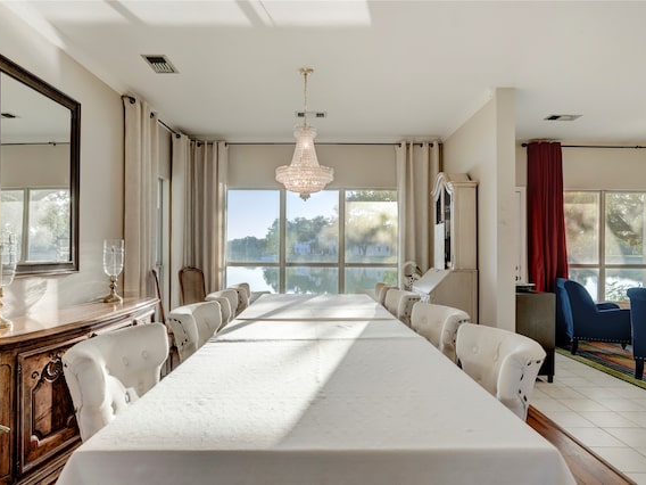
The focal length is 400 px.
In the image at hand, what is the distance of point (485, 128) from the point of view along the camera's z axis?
4276 mm

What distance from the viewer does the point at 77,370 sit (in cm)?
120

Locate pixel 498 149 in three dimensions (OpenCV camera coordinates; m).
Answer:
(1.74, -0.92, 3.94)

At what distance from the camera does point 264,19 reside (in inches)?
109

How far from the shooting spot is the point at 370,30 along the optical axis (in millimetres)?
2886

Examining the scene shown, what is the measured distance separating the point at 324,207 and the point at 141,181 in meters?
2.74

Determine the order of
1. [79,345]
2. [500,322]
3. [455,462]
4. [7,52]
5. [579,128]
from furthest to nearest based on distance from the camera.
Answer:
[579,128] > [500,322] > [7,52] > [79,345] > [455,462]

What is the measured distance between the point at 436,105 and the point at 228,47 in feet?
7.88

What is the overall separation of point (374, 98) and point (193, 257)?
3357 mm

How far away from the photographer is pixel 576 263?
19.5 feet

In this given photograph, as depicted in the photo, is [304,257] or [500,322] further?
[304,257]

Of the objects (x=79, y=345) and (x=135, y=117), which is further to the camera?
(x=135, y=117)

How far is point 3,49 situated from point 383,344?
115 inches

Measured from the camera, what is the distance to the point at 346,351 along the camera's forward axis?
1.70m

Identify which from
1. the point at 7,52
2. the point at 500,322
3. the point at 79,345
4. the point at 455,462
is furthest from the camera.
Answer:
the point at 500,322

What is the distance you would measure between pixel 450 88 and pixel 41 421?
413cm

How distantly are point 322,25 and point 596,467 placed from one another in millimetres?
3282

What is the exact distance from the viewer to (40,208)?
9.18 ft

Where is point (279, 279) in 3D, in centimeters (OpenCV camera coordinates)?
(-66, 56, 606)

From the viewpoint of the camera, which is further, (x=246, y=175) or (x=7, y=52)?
(x=246, y=175)

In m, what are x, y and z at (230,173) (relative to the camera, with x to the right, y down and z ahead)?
(-1.39, -1.03, 6.04)

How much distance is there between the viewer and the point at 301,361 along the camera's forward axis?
5.11ft

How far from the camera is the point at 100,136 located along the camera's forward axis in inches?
144
